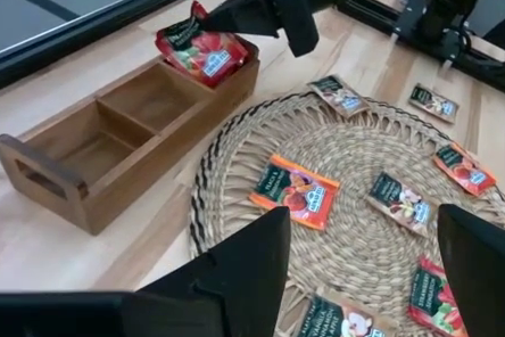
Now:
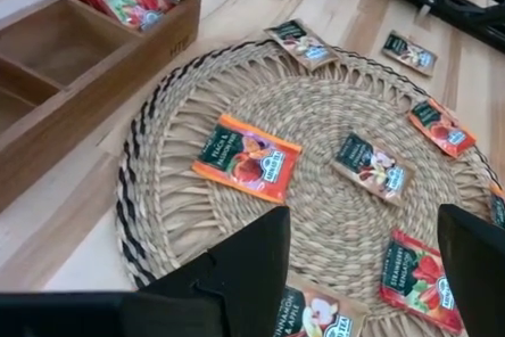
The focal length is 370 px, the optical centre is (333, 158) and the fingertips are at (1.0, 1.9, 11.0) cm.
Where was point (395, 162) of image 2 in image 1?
[421, 198]
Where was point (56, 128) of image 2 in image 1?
[148, 164]
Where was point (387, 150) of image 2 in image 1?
[414, 188]
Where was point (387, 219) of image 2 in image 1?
[414, 248]
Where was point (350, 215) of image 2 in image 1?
[382, 243]
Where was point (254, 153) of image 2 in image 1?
[300, 187]
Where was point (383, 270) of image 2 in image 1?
[411, 292]
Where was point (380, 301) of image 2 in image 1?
[409, 319]
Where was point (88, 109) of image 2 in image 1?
[171, 150]
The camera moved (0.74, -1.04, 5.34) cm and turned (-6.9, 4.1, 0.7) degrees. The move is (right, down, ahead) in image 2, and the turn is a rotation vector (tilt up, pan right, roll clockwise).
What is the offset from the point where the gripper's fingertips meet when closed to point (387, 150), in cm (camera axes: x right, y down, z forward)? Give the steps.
Same point in image 1: (414, 188)
Lens distortion: small
Corrected for the turn = (414, 188) rotated by (6.9, -4.1, -0.7) degrees = (387, 142)
Disparity in y = 142 - 150 = -8 px, too small to triangulate
Estimated depth ~ 36.9 cm
Right of the camera = (x - centre x) * depth / focal length = (387 - 333) * 36.9 / 370 = 5.4 cm
Down from the camera = (y - centre y) * depth / focal length = (150 - 158) * 36.9 / 370 = -0.8 cm
From the fingertips = (right, down, depth) - fingertips = (5.4, -0.8, 36.9) - (1.0, 1.9, 11.0) = (4.4, -2.7, 25.9) cm
If I closed now, would that point be between the fingertips? no
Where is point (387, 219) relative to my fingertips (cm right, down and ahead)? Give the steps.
Same point in image 1: (414, 248)
Lens distortion: small
Corrected for the turn = (414, 248) rotated by (6.9, -4.1, -0.7) degrees = (386, 200)
Disparity in y = 200 - 219 = -19 px
Pixels from centre = 200 - 158 = 42 px
Depth = (focal length * move down - pixels from centre * move ahead) / disparity = (370 * (-1.04) - 42 * 5.34) / (-19) = (-384.8 - 224.28) / (-19) = -609.08 / (-19) = 32.1 cm
Right of the camera = (x - centre x) * depth / focal length = (387 - 333) * 32.1 / 370 = 4.7 cm
Down from the camera = (y - centre y) * depth / focal length = (219 - 158) * 32.1 / 370 = 5.3 cm
From the fingertips = (right, down, depth) - fingertips = (4.7, 5.3, 32.1) - (1.0, 1.9, 11.0) = (3.7, 3.4, 21.1) cm
If I closed now, would that point be between the fingertips? no
